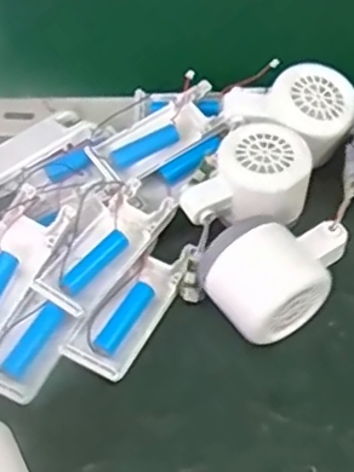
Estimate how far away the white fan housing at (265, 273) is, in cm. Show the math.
Endpoints: (222, 232), (305, 323)
Actual size ≈ 7.2 cm
Size in pixels = √((305 − 222)² + (323 − 232)²) = 123 px
Focal length ≈ 710 px
Distance from the camera = focal length × actual size ÷ size in pixels = 710 × 7.2 ÷ 123 = 41.6 cm
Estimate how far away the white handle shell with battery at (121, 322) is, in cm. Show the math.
Endpoints: (190, 244), (102, 377)
Actual size ≈ 9.7 cm
Size in pixels = √((190 − 102)² + (377 − 244)²) = 159 px
Distance from the camera = focal length × actual size ÷ size in pixels = 710 × 9.7 ÷ 159 = 43.3 cm
